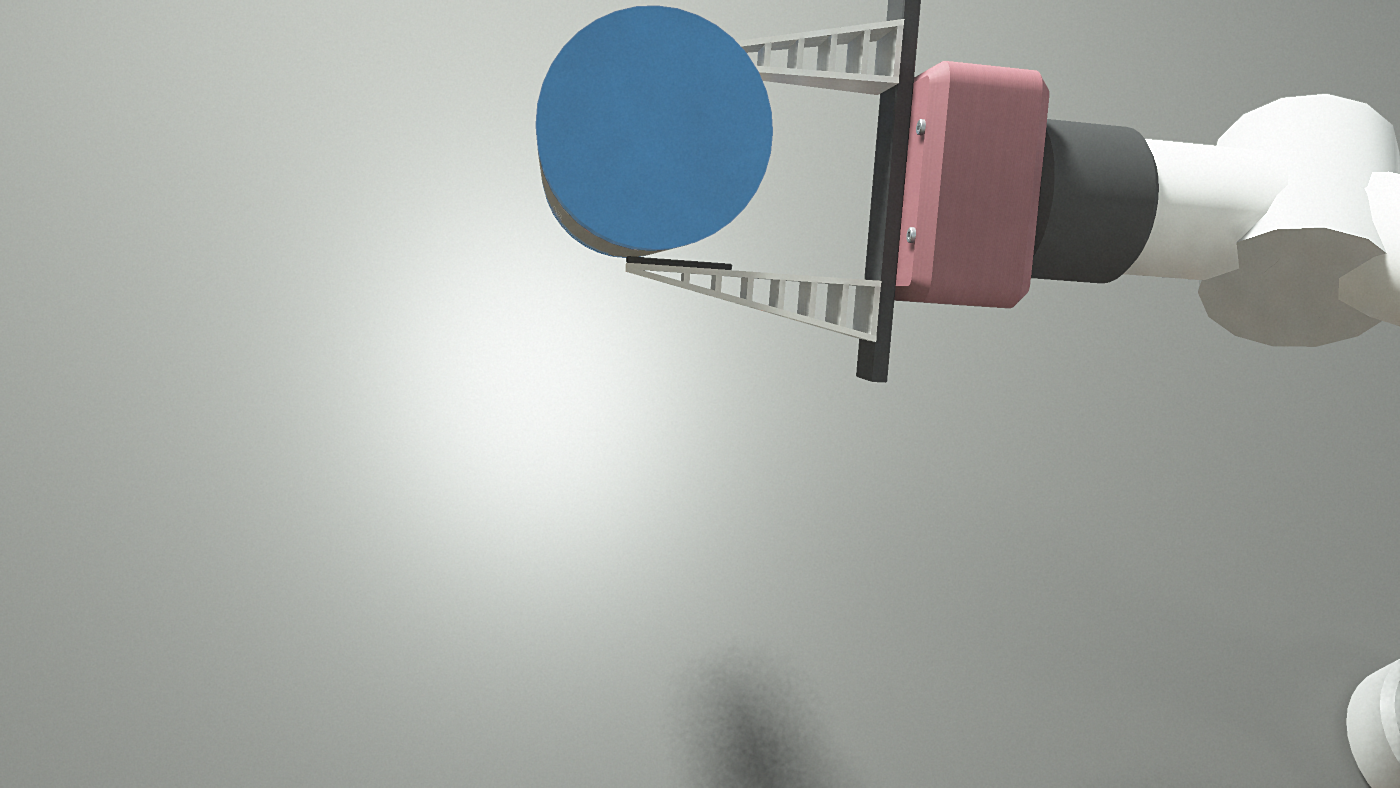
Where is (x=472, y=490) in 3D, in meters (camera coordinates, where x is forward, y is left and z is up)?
(0.544, 0.120, -0.051)

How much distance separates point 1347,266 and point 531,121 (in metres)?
0.50

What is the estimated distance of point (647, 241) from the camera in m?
0.26

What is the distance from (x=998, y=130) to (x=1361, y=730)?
0.35 metres

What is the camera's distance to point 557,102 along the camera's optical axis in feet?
0.83

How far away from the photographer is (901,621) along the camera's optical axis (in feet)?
1.68

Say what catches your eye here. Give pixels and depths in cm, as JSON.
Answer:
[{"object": "bottle", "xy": [651, 131], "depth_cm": 25.7}]

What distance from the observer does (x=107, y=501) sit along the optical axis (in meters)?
0.53

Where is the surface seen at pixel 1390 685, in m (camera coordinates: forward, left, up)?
(0.467, -0.312, -0.132)

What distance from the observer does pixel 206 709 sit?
18.88 inches

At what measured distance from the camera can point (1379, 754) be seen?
462 mm

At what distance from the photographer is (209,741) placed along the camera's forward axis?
472 mm

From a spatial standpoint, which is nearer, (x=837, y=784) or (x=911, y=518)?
(x=837, y=784)

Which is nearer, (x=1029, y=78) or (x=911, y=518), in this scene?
(x=1029, y=78)

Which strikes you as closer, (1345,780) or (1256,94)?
(1345,780)

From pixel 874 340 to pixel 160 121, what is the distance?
559mm

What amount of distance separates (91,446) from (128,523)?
2.18 inches

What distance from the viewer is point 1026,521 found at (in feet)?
1.78
